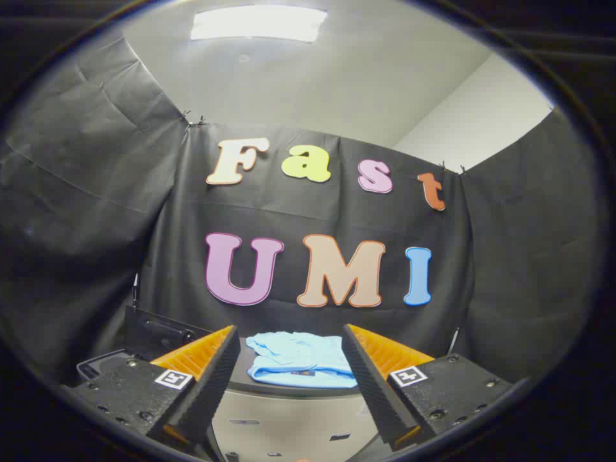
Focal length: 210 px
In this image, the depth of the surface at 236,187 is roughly 824 millimeters.
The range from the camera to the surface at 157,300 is 632 millimeters.
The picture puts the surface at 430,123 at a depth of 1467 millimeters.
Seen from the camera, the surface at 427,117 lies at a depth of 1532 millimeters.
